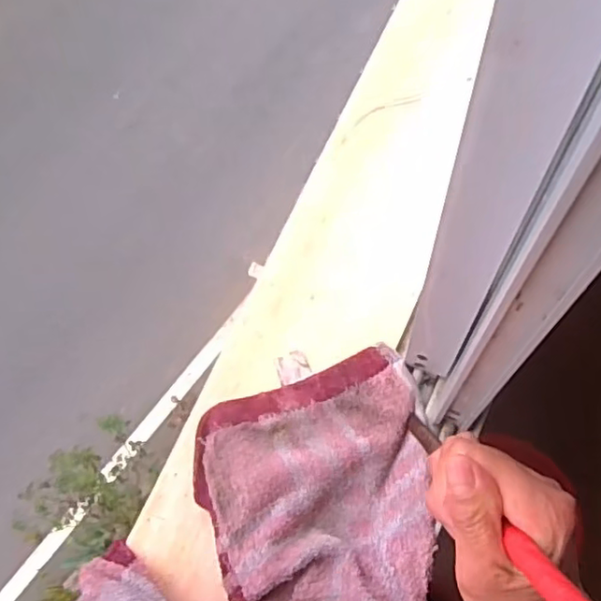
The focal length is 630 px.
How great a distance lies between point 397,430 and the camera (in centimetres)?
39.0

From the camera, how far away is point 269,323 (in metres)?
0.444

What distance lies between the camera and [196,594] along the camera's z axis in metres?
0.373

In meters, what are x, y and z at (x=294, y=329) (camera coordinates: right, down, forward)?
(-0.002, 0.025, 0.438)

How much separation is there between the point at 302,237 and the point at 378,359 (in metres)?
0.106

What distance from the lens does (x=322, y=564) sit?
0.348m

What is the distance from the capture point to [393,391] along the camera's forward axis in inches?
15.70

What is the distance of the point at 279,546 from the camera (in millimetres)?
350

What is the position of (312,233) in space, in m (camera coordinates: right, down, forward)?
(0.011, -0.039, 0.463)

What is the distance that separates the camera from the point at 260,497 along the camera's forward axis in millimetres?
360

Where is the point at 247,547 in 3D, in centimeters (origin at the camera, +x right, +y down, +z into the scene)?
(-3.1, 14.7, 35.0)

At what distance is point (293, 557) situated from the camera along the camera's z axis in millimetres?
341

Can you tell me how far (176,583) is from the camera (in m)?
0.375
